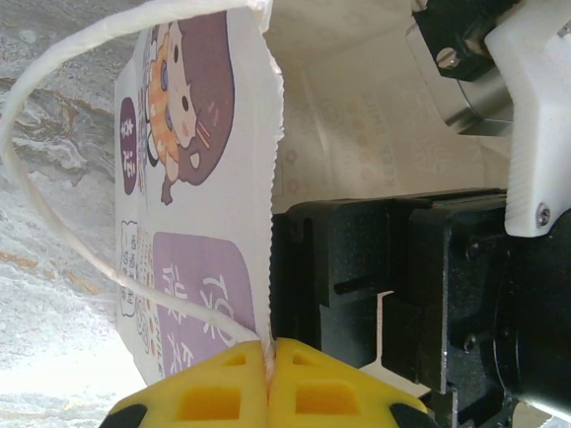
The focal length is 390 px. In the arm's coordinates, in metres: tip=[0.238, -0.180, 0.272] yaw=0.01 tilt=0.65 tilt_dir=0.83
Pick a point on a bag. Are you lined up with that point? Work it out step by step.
Bag: at (187, 179)
Where the gripper would land if lowered straight down: (223, 335)
Offset right in the image ≈ -0.008 m
Offset up in the image ≈ 0.048 m
Image right, in the arm's axes = (cos(yaw), sin(yaw)) = (cos(0.01), sin(0.01)) = (1.000, 0.010)
Image up, in the arm's axes = (-sin(yaw), cos(yaw)) = (-0.010, 1.000)
Move = offset right * image right + offset up * image up = -0.008 * (1.000, 0.010) + 0.048 * (-0.010, 1.000) = (-0.008, 0.048) m
Goal = tip + move = (0.238, -0.180) + (-0.008, 0.048) = (0.230, -0.132) m
Length of the move = sqrt((-0.008)^2 + 0.048^2) = 0.049 m
Lined up (within 0.02 m)? 0.049 >= 0.02, so no
